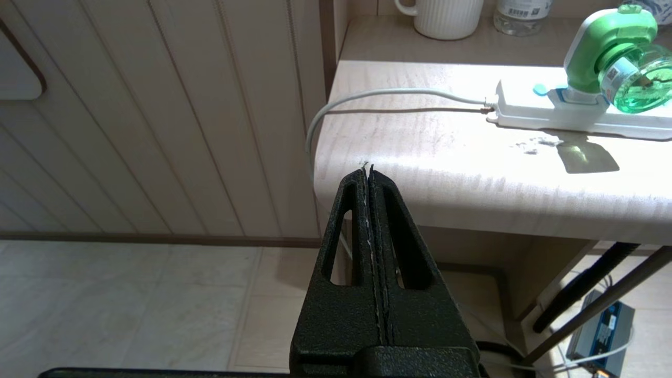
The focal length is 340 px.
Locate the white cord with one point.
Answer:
[379,92]

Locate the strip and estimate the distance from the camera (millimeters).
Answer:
(529, 112), 335 millimeters

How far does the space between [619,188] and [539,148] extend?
0.247 feet

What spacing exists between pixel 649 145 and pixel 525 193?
13.3 cm

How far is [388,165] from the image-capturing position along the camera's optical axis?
1.126ft

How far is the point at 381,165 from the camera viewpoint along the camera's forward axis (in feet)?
1.125

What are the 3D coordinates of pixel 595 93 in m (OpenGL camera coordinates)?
(0.231, 0.090, -0.306)

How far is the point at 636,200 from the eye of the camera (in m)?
0.313

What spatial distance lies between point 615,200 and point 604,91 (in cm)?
10.4

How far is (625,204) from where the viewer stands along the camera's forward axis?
31.4 centimetres

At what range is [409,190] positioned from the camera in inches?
13.28

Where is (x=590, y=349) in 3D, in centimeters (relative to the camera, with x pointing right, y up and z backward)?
(64.7, -39.8, -87.4)

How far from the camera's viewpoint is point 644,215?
314 millimetres

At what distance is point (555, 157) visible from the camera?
33.3 centimetres

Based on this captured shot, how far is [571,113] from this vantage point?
1.068ft
